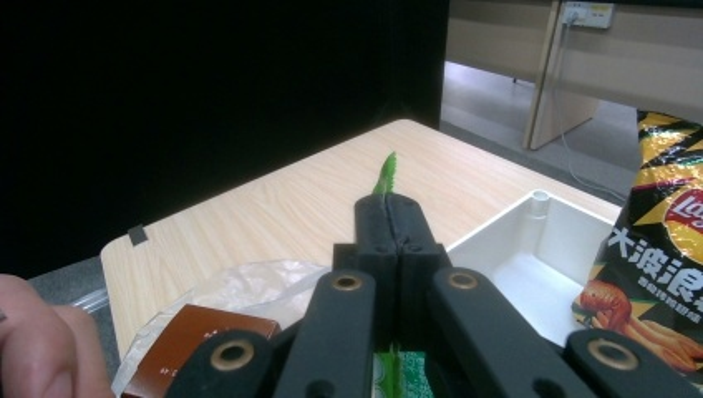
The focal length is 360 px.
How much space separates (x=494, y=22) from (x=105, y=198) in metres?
1.760

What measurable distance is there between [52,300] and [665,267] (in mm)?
1686

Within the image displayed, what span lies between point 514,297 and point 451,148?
0.331m

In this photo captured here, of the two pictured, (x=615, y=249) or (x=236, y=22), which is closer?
(x=615, y=249)

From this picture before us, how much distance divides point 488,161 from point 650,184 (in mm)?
350

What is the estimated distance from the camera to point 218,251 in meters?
0.493

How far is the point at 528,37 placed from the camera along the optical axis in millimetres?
1559

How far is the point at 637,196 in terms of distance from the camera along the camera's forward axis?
26.6 cm

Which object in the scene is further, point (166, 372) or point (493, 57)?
point (493, 57)

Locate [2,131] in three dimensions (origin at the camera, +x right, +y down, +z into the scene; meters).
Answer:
(-0.961, -0.188, 0.987)

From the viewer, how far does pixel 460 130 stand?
6.695 ft

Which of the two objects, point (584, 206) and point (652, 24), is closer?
point (584, 206)

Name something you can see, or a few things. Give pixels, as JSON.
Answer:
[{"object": "green serrated seal", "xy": [385, 174]}]

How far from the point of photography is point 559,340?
1.116 feet

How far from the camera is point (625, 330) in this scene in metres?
0.286

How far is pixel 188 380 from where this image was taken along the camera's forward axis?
1.98 inches

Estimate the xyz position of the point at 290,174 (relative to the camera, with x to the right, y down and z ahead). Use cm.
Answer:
(-10.5, -4.3, 63.0)

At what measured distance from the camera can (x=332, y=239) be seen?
1.599 feet
